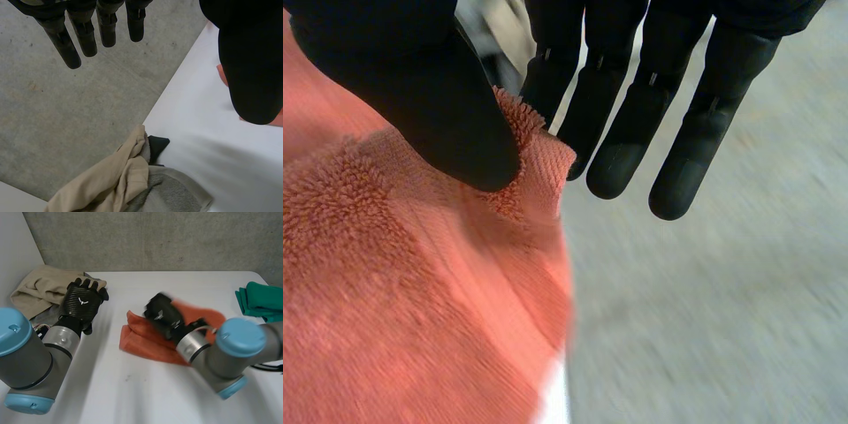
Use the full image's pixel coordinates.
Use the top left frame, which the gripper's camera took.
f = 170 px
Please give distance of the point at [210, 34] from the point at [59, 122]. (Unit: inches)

Estimated: 25.4 in.

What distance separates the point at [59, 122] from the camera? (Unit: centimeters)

Estimated at 62.5 cm.

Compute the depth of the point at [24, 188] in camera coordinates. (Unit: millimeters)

I'd estimate 602 mm.

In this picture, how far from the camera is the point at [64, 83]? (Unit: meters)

That's 0.624 m.

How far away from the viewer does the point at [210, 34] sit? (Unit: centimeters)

Somewhere near 64.8 cm.

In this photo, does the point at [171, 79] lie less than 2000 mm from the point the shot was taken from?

yes

